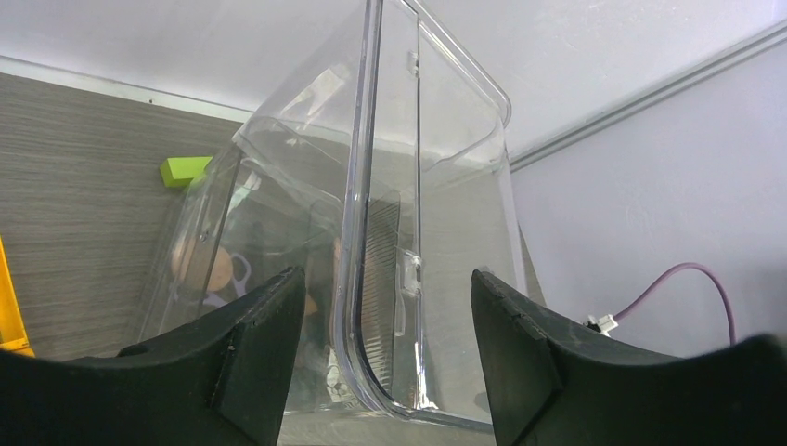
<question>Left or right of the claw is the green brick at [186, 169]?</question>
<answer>left</answer>
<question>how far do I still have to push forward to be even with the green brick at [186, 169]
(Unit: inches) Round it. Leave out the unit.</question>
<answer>9</answer>
